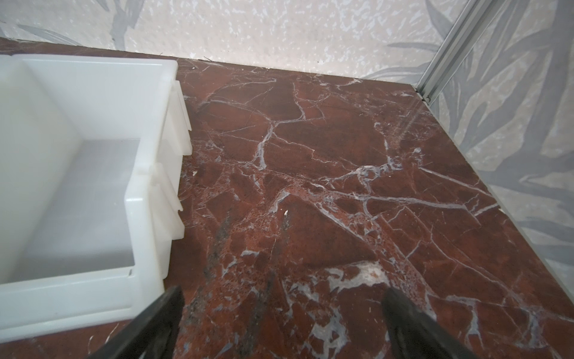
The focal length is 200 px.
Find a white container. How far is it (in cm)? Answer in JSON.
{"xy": [94, 121], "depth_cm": 19.8}
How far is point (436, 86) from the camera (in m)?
0.401
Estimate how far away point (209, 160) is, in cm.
22.2
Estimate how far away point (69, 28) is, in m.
0.357
